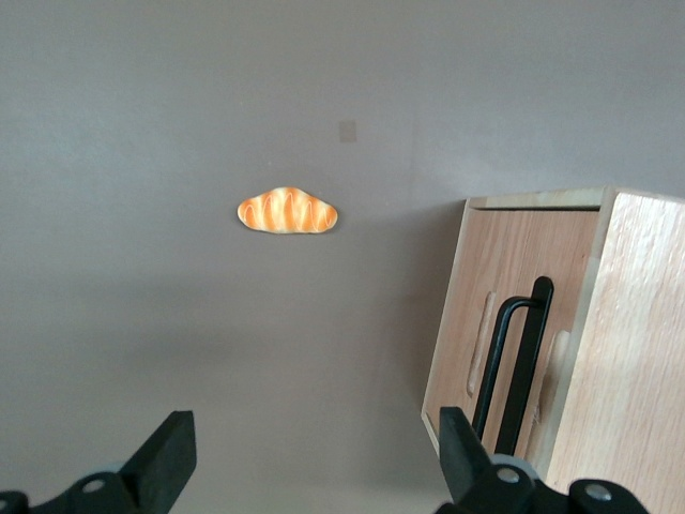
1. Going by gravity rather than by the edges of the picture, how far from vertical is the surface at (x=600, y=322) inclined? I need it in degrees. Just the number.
89
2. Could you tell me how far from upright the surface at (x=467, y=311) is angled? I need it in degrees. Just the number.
0
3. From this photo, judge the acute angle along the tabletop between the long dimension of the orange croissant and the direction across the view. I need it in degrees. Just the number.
0
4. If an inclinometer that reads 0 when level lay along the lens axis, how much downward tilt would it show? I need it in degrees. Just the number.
84
